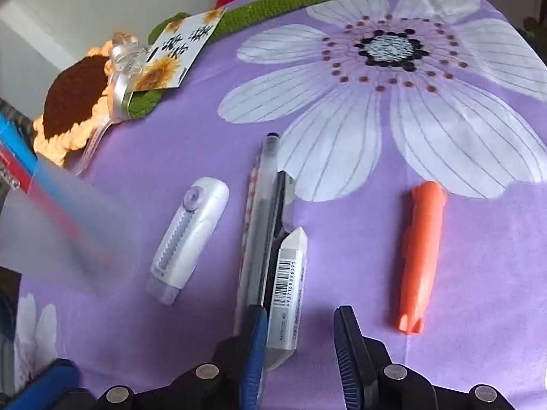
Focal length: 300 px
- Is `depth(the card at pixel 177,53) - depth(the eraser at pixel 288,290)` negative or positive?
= positive
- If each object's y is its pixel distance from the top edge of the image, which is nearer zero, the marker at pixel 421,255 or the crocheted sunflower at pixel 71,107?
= the crocheted sunflower
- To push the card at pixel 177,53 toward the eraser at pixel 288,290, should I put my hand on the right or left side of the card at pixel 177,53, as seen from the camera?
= left
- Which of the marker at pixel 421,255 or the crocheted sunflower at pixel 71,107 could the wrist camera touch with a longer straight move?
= the crocheted sunflower
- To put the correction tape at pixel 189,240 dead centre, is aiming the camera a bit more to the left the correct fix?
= yes
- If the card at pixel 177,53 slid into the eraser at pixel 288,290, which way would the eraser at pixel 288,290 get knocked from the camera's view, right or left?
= right
